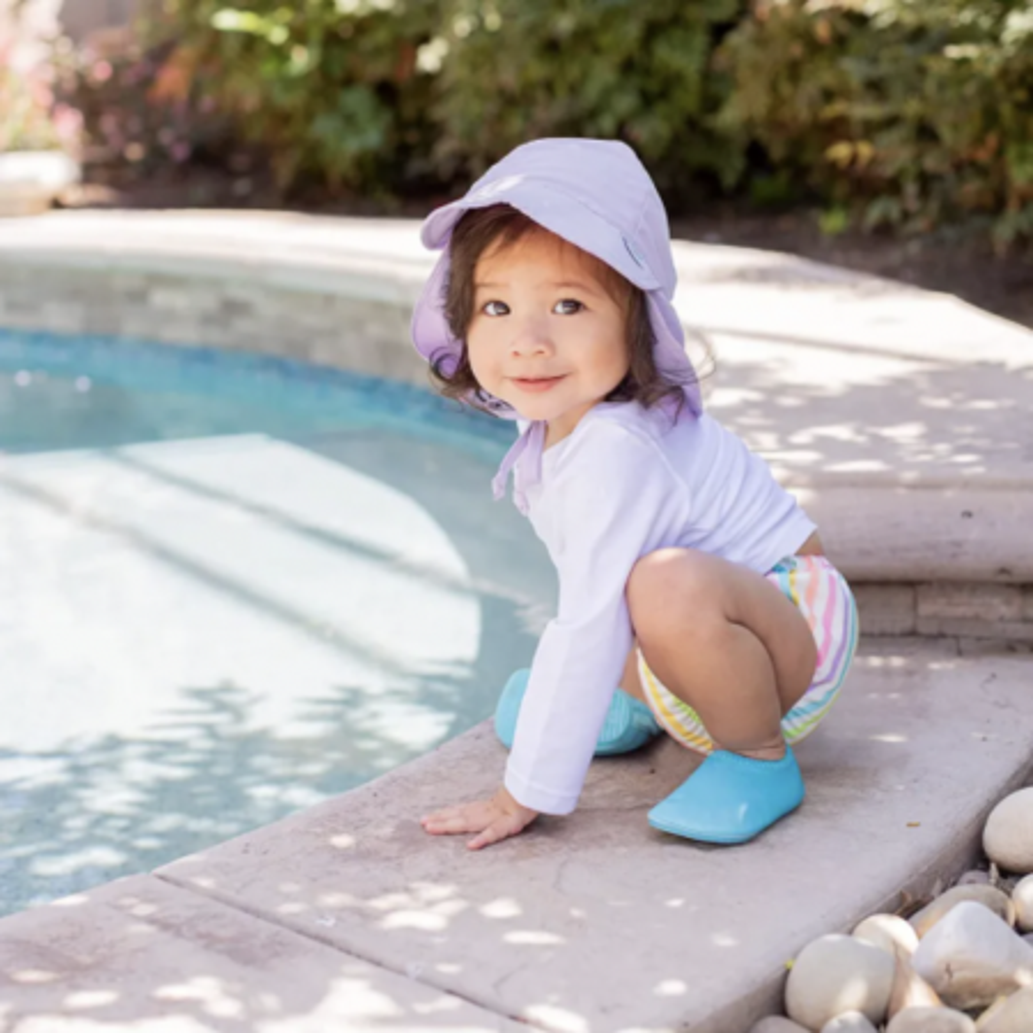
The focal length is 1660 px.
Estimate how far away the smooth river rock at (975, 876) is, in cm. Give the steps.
Opposite edges: (956, 883), (991, 881)
Real size: about 5.2 cm
Apparent size = sqrt((991 - 956)^2 + (883 - 881)^2) = 35 px
Distance from the camera = focal length * real size / apparent size = 1660 * 5.2 / 35 = 246.6 cm
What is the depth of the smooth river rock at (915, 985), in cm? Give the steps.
Opposite edges: (897, 947), (897, 1013)
Real size: about 8.2 cm
Apparent size = 1013 - 947 = 66 px
Distance from the camera = focal length * real size / apparent size = 1660 * 8.2 / 66 = 206.2 cm
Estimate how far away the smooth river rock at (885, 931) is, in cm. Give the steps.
Opposite edges: (859, 922), (918, 946)
Real size: about 8.2 cm
Apparent size = sqrt((918 - 859)^2 + (946 - 922)^2) = 64 px
Distance from the camera = focal length * real size / apparent size = 1660 * 8.2 / 64 = 212.7 cm
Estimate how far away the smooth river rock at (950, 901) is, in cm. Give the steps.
Opposite edges: (909, 921), (1010, 901)
Real size: about 14.3 cm
Apparent size = sqrt((1010 - 909)^2 + (921 - 901)^2) = 103 px
Distance from the camera = focal length * real size / apparent size = 1660 * 14.3 / 103 = 230.5 cm
